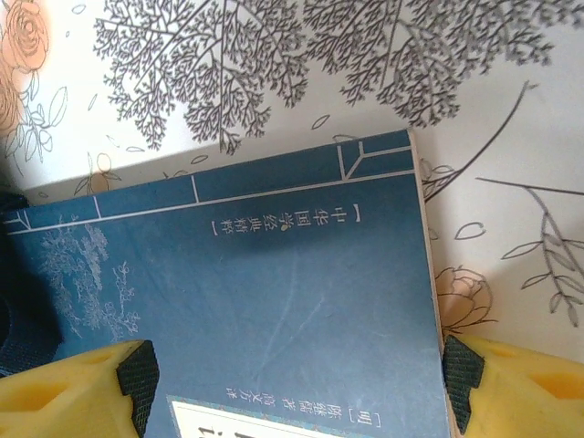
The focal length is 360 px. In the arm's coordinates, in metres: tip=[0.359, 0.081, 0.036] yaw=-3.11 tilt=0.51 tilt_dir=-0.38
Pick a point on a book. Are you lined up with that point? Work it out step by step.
Book: at (274, 292)
Where the gripper would land: (320, 328)
Error right in the picture: about -0.015 m
Error up in the picture: about 0.008 m
Picture right, in the arm's axes = (cos(yaw), sin(yaw)) = (cos(-3.11), sin(-3.11)) = (-1.000, -0.032)
Picture up, in the arm's axes = (-sin(yaw), cos(yaw)) = (0.032, -1.000)
Move = error right * picture right + error up * picture up = -0.015 * (-1.000, -0.032) + 0.008 * (0.032, -1.000) = (0.015, -0.008) m
New position = tip + move = (0.359, 0.081) + (0.015, -0.008) = (0.374, 0.073) m
Distance to move = sqrt(0.015^2 + (-0.008)^2) = 0.017 m
Lined up (within 0.02 m)? 0.017 < 0.02, so yes
